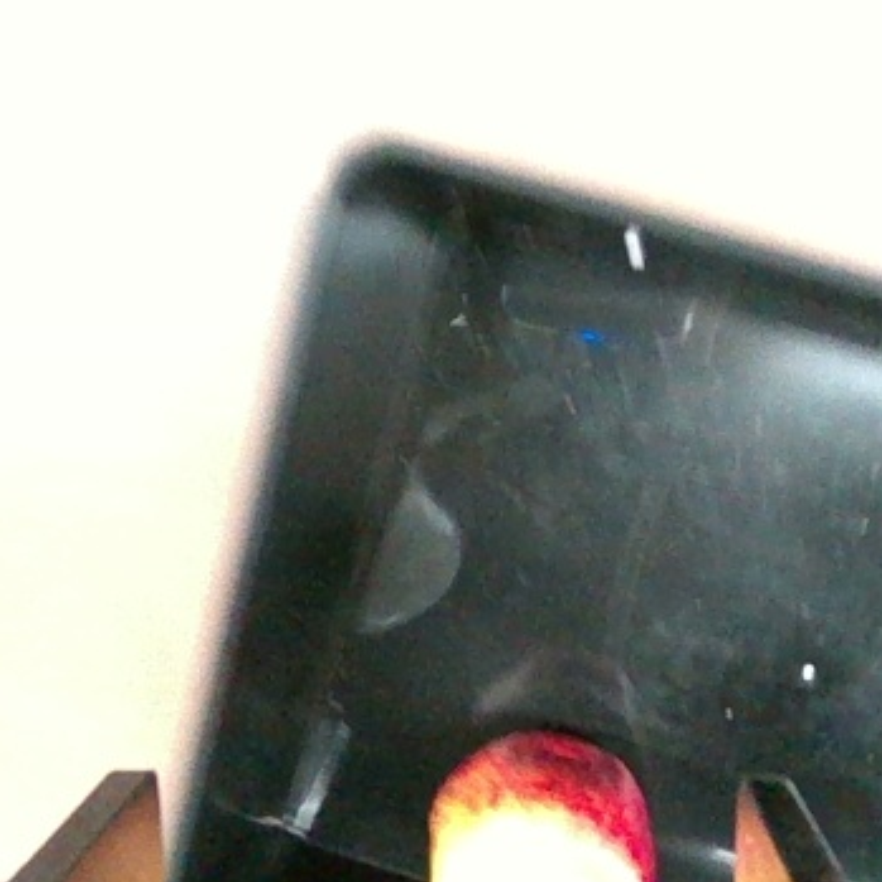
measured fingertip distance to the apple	4.6 inches
